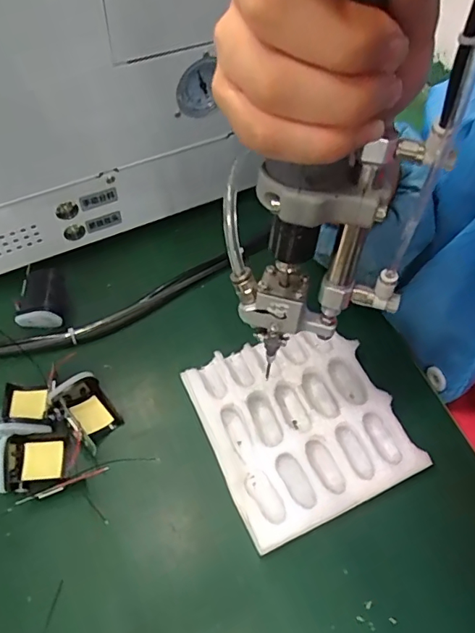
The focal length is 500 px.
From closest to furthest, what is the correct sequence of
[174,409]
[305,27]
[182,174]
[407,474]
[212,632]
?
[305,27], [212,632], [407,474], [174,409], [182,174]

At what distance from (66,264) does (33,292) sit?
1.46 inches

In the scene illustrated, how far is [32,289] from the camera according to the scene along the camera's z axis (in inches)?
15.48

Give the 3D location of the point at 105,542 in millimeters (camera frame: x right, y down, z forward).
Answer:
(-84, 144, 316)

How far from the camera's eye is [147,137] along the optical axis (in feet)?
1.198

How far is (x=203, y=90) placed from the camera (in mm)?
356

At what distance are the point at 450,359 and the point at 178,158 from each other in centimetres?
25.6

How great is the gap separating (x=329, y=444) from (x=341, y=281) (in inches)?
5.70

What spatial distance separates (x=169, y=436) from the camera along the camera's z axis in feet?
1.154

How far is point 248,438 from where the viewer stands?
345 mm

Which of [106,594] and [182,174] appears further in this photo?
[182,174]

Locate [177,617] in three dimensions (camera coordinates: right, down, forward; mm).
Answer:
(-36, 181, 300)

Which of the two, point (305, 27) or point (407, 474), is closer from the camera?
point (305, 27)

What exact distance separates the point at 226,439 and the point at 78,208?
0.685ft

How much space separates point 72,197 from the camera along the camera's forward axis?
37.5 cm

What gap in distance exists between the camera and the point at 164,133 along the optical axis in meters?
0.371

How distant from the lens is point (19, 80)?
29.1 cm

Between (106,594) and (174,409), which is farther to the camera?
(174,409)

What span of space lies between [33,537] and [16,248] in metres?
0.211

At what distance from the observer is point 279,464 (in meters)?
0.336

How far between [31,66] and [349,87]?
0.703 ft

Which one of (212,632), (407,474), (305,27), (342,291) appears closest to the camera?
(305,27)

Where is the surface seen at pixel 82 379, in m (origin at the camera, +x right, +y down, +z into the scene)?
(-0.109, 0.044, 0.349)
